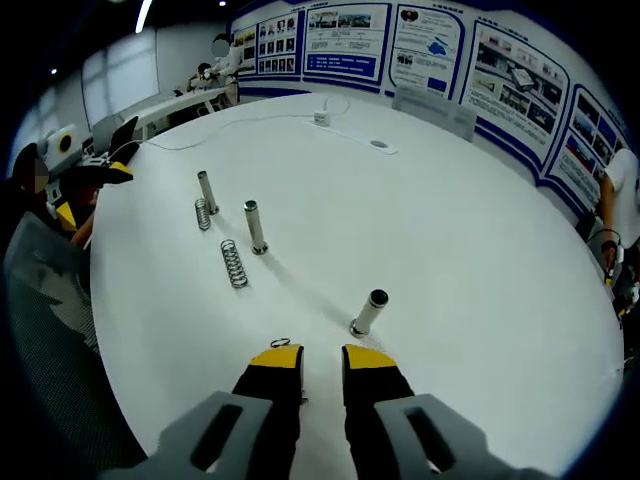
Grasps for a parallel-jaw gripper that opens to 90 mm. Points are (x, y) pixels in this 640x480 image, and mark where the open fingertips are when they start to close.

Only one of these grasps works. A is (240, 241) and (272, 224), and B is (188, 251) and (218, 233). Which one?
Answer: A

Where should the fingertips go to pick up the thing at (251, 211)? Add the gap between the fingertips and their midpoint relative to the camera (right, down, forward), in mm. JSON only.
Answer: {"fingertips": [[227, 234], [284, 226]], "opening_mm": 54, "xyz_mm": [-63, -16, 187]}

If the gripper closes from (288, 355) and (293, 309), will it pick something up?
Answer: No

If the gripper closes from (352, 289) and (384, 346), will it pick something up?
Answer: Yes

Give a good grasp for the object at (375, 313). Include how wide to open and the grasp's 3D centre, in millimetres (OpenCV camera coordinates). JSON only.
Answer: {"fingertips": [[366, 297], [369, 339]], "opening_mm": 32, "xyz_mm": [31, 49, 140]}

